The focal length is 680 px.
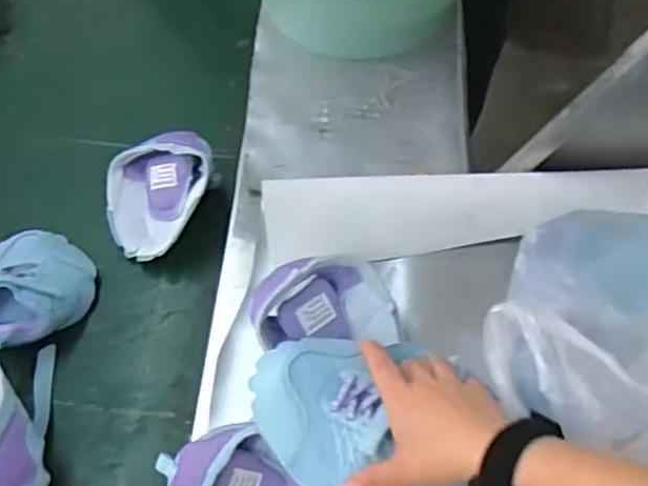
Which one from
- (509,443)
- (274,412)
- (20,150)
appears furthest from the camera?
(20,150)

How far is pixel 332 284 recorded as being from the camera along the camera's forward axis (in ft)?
1.984

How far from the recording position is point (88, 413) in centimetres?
59.8

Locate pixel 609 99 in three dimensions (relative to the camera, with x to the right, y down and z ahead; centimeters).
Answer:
(25.0, -12.5, 60.8)

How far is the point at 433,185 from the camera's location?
2.217ft

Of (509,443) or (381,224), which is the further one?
(381,224)

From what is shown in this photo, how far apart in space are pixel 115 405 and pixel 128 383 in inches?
0.96

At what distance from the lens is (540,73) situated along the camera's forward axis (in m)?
1.876

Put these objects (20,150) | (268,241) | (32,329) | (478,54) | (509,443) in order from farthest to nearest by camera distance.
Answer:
(478,54) > (20,150) > (268,241) > (32,329) > (509,443)

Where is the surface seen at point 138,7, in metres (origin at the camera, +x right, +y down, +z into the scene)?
(-0.248, -0.312, 0.910)

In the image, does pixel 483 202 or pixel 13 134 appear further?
pixel 13 134

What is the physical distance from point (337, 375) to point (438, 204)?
0.775 feet

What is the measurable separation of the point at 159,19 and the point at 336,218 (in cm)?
42.5

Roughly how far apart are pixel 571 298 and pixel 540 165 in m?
0.256

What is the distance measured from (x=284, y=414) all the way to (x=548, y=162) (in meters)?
0.368

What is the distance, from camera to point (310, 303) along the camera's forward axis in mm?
586

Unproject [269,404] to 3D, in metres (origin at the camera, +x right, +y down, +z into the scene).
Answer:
(-0.041, 0.121, 0.499)

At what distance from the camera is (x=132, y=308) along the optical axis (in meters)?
0.656

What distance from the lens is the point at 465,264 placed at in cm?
65.6

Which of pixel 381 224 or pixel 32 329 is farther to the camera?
pixel 381 224

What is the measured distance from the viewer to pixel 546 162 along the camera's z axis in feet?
2.207

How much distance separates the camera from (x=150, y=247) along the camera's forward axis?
2.213ft
